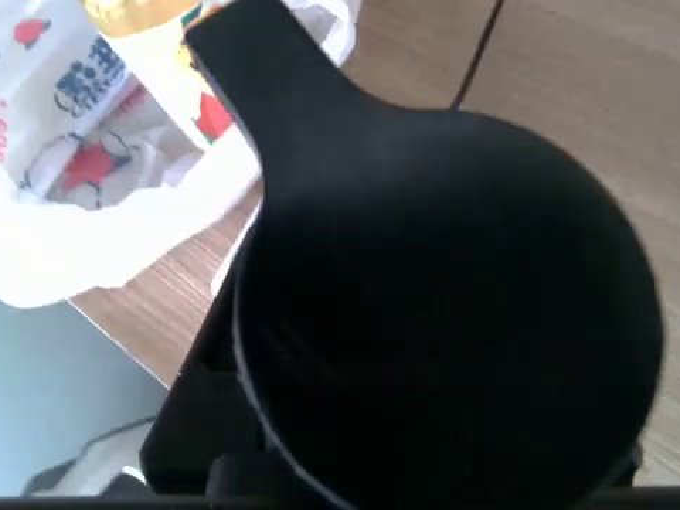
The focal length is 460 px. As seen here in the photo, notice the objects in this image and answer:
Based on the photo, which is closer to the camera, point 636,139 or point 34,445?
point 636,139

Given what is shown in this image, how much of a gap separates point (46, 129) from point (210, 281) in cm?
18.6

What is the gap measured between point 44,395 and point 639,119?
3.962 feet

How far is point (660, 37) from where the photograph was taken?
1.013ft

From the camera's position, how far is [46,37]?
351 millimetres

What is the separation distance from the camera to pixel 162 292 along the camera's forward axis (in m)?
0.32

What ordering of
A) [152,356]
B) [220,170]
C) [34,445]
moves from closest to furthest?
[220,170]
[152,356]
[34,445]

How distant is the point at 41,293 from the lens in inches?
12.03

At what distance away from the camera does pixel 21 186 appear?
13.23 inches

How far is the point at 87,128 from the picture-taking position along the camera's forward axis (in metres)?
0.34

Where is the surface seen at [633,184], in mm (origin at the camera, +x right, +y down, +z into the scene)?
(178, -43, 289)

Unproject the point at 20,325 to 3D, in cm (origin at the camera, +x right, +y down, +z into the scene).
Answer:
(-78.7, 17.3, 108.8)

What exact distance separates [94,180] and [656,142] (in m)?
0.38

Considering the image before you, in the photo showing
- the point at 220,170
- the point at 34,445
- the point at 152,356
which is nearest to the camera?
the point at 220,170

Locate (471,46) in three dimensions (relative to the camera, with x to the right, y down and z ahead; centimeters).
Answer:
(9.2, -14.7, 32.8)

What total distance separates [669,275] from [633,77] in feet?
0.43

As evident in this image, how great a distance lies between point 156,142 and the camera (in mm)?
333

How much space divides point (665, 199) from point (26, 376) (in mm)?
1248

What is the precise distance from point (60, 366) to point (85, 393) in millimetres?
98

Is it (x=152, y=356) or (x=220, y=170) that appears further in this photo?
(x=152, y=356)

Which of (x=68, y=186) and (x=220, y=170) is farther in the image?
(x=68, y=186)

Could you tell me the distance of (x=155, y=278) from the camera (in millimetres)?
318

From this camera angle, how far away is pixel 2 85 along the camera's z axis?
339 millimetres
